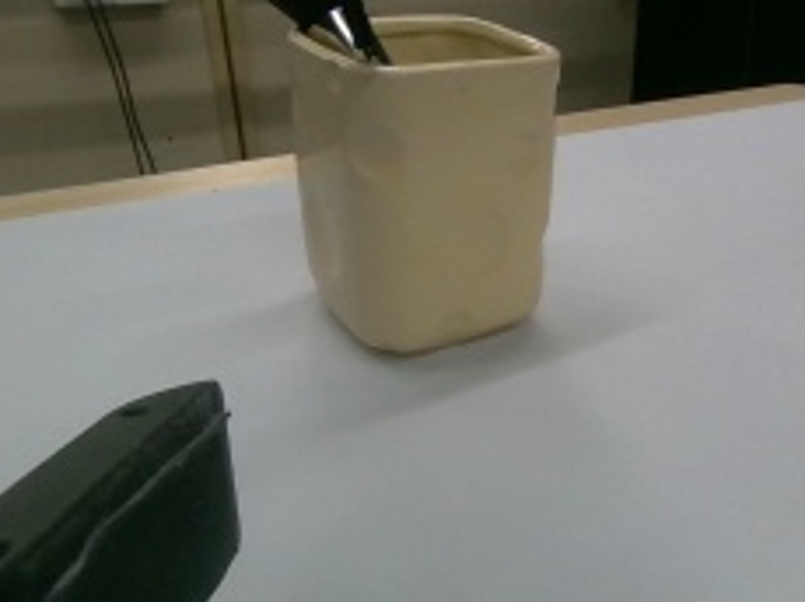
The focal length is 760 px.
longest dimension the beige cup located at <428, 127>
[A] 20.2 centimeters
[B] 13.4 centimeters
[B]
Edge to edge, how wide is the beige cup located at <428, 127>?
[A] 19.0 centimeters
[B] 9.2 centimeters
[B]
